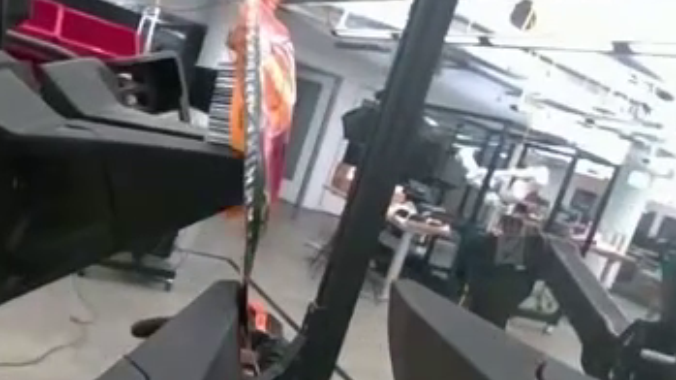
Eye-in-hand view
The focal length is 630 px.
- the spot at <324, 113>/the spot at <398, 183> farther from lens: the spot at <324, 113>
- the spot at <339, 117> depth from viewpoint: 18ft
- depth of the spot at <59, 377>: 8ft
- more distant: the spot at <82, 307> or the spot at <407, 146>: the spot at <82, 307>
- point-to-point distance the spot at <70, 233>–the spot at <82, 307>: 11ft
